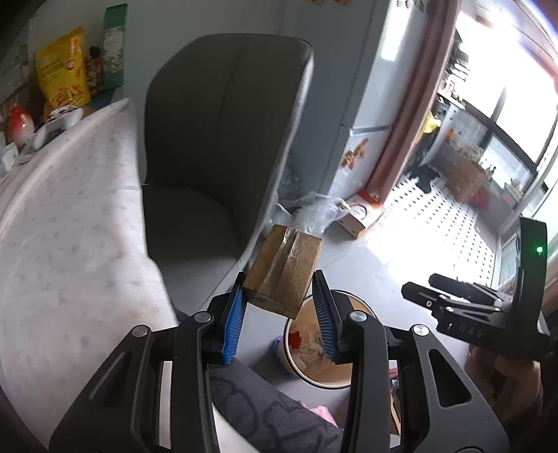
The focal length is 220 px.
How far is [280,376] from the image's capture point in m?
0.657

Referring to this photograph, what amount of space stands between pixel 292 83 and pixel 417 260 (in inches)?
49.39

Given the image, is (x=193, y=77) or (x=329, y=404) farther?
(x=329, y=404)

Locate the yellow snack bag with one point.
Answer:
[65, 70]

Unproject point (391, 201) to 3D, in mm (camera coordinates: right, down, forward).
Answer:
(846, -165, 1445)

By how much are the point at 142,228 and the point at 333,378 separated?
0.539 meters

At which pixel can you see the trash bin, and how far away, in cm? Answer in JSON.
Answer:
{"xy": [296, 370], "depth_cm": 35.9}

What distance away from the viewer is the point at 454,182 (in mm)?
1770

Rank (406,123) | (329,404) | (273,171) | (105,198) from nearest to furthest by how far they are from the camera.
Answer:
(105,198)
(273,171)
(329,404)
(406,123)

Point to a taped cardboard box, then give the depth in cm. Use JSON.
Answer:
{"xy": [284, 270], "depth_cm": 11.6}

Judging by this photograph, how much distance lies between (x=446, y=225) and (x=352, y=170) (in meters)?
1.170

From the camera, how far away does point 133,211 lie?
0.591 ft

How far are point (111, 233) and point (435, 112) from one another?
5.561ft

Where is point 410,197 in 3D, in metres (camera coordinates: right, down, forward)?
(1.103, -0.216, 1.541)

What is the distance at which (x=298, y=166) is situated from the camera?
1072mm

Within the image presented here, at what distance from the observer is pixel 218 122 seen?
0.465 meters

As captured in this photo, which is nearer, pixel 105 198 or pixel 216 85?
pixel 105 198

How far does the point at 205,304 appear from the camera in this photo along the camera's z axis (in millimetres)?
402

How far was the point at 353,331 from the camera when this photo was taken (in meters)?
0.070

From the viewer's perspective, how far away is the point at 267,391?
0.164 m
